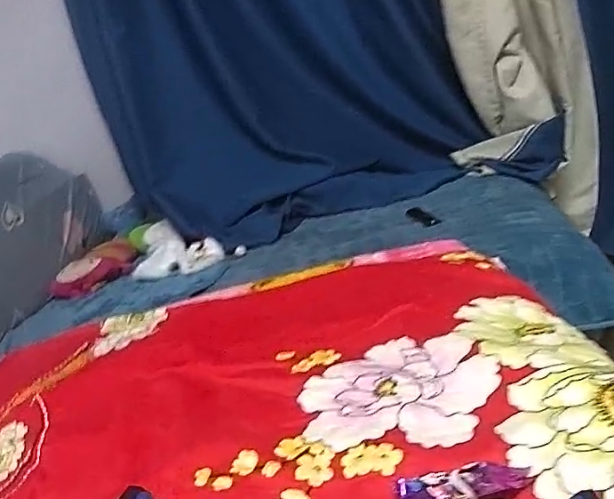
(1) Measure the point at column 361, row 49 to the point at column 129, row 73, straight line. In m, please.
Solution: 0.71 meters
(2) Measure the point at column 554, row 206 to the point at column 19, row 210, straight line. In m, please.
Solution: 1.55 meters
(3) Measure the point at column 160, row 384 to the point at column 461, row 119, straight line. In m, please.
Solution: 1.33 meters
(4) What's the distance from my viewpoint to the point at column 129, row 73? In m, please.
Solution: 1.60 meters
